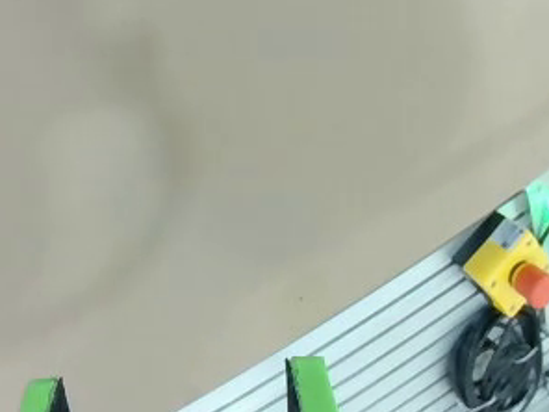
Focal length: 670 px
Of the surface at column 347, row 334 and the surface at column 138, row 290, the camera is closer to the surface at column 138, row 290.
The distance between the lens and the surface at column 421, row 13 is 0.417 m.
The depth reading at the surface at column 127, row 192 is 0.380 m.
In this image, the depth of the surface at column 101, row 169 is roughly 0.368 m.
